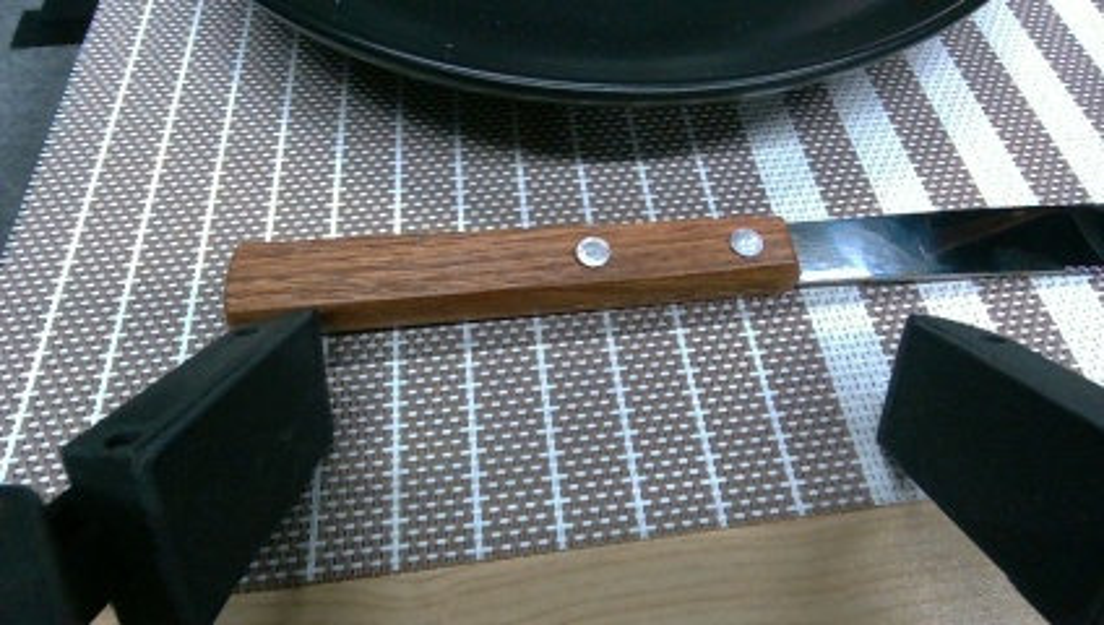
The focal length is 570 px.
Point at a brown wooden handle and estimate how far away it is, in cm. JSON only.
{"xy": [511, 272], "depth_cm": 9.6}
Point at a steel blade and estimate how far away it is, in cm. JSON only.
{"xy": [951, 243], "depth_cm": 10.7}
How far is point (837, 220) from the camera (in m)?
0.107
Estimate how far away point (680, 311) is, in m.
0.105
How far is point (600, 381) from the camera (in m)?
0.099
